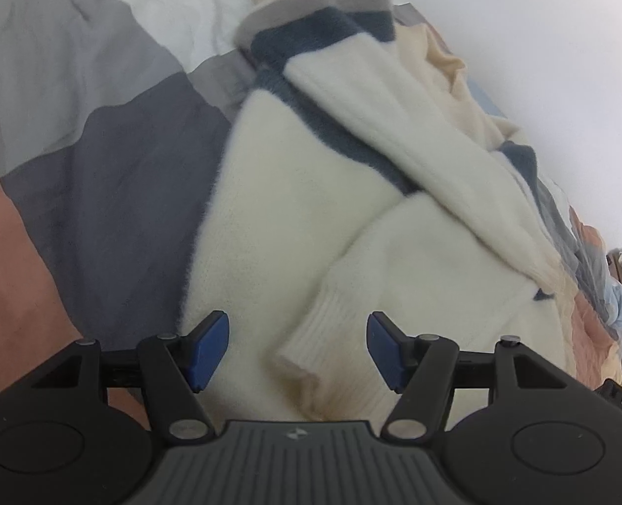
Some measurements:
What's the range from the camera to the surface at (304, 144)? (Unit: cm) 26.3 cm
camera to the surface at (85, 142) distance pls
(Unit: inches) 7.1 in
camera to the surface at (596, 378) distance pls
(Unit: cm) 54.3 cm
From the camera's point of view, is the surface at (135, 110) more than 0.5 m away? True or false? false
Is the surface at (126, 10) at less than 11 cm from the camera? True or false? false
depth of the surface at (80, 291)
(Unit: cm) 15.8 cm
